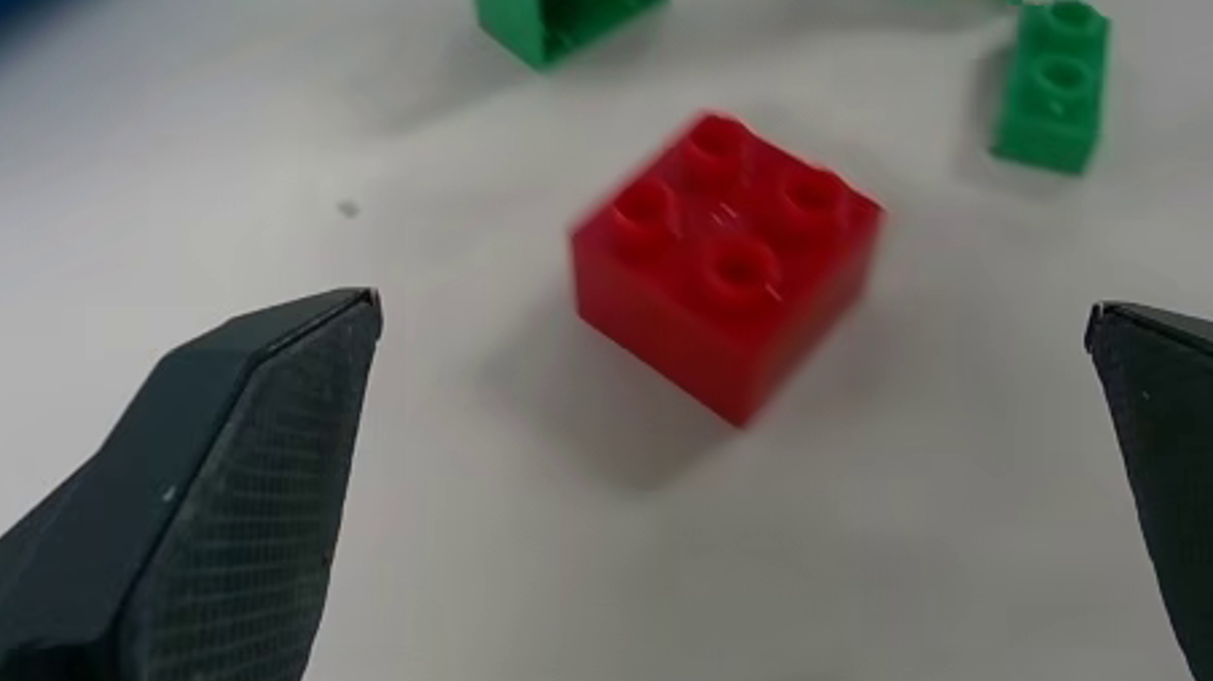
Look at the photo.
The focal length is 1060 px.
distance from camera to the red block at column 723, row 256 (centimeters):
14
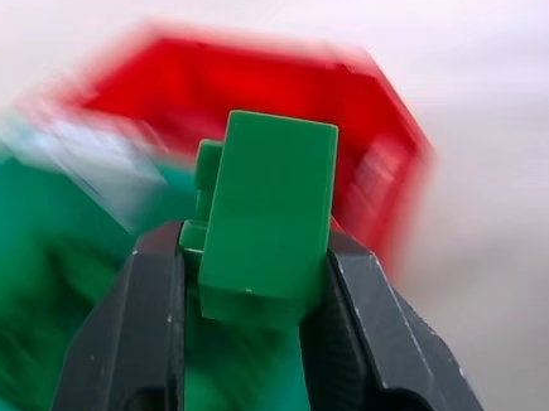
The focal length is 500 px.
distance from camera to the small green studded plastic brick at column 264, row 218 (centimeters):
8
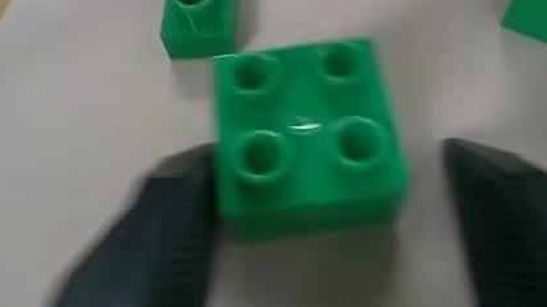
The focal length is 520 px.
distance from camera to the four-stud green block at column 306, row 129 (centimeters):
9
